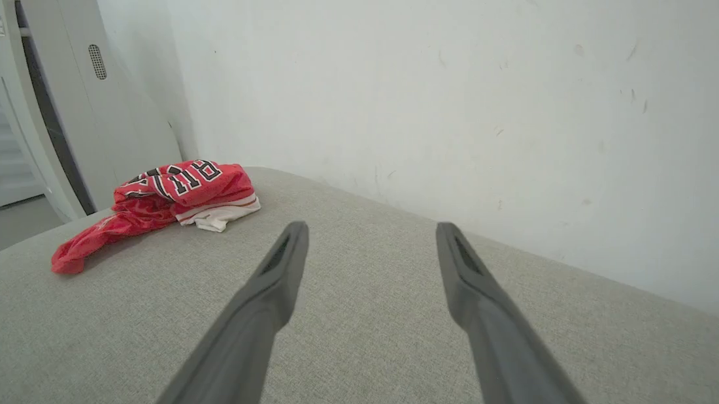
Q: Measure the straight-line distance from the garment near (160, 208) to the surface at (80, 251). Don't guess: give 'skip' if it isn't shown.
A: 9 centimetres
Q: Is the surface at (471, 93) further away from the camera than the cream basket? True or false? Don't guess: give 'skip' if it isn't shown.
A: skip
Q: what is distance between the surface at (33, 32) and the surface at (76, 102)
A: 17 centimetres
